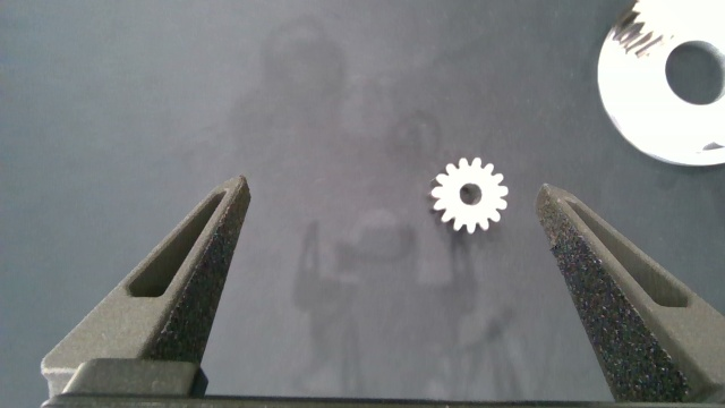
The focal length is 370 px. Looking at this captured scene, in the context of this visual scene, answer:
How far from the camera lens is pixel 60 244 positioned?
27.5cm

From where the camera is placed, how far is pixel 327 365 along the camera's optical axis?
268mm

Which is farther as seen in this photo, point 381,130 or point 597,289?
point 381,130

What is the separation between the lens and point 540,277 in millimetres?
269

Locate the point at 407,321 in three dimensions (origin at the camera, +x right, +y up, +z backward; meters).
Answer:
(0.033, -0.086, -0.269)

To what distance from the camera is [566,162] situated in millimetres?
274

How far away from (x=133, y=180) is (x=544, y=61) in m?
0.326

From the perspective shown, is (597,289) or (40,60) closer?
(597,289)

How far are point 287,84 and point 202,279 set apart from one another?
222 mm

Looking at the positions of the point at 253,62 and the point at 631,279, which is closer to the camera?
the point at 631,279

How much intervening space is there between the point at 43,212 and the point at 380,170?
0.257 m

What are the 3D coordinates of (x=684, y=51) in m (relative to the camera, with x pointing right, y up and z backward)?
(0.245, 0.115, -0.276)

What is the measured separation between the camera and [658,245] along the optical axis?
0.884ft

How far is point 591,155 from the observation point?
0.274m

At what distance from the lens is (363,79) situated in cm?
27.9

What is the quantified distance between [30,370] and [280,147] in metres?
0.248

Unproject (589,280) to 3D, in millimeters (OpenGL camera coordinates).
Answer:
(59, -20, -94)

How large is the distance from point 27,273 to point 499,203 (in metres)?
0.349

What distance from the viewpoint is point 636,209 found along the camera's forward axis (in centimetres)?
27.1

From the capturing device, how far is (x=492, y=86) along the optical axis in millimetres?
278

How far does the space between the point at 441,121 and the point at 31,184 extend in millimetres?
316
